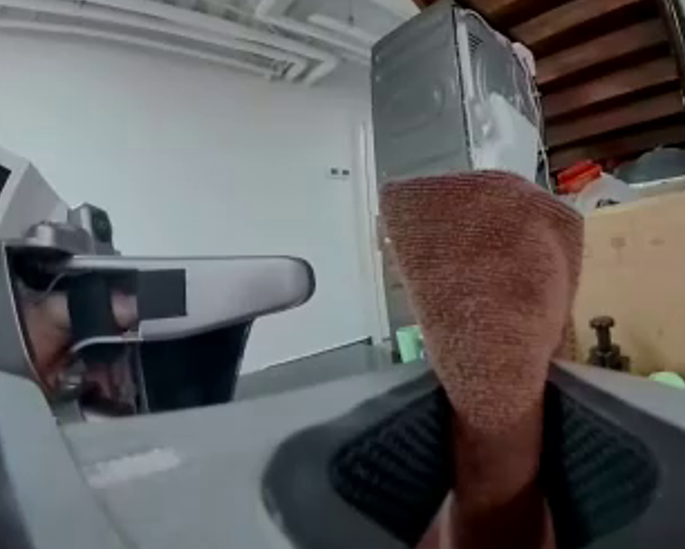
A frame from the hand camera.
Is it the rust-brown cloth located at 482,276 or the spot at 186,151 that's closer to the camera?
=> The rust-brown cloth located at 482,276 is nearer the lens.
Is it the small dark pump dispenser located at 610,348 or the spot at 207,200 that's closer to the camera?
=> The small dark pump dispenser located at 610,348 is nearer the lens.
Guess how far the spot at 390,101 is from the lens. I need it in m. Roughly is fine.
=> Estimated at 1.19 m.
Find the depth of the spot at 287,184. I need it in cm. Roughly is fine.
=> Its depth is about 271 cm.
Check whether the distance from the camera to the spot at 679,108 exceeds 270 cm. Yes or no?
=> No
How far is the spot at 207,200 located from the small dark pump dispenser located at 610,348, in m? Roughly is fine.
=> ~2.54 m
